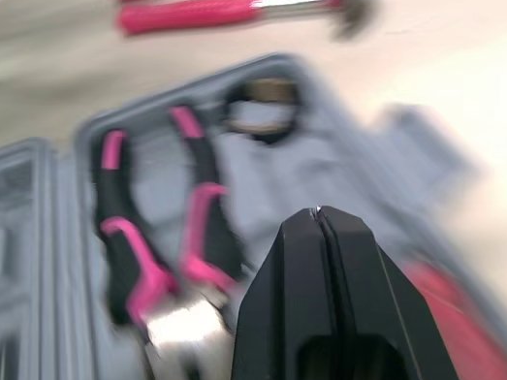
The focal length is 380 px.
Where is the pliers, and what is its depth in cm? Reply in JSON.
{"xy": [185, 337], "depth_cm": 12.1}
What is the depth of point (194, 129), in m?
0.180
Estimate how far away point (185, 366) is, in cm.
11.6
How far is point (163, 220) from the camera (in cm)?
16.1
